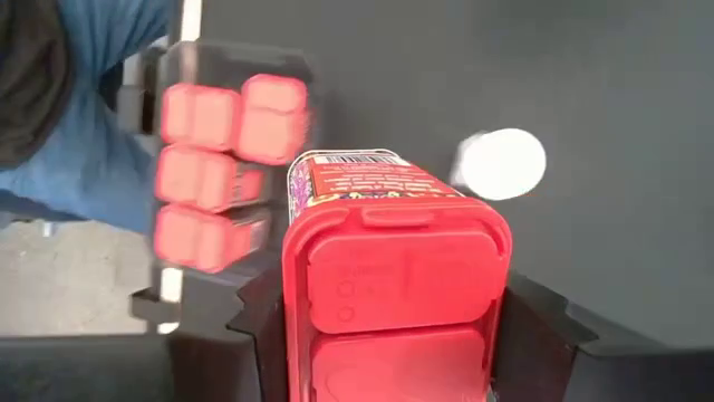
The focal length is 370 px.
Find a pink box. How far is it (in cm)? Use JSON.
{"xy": [393, 283], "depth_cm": 7.1}
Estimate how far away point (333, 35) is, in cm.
35.5
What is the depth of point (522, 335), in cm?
7.2
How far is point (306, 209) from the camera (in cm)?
7.4
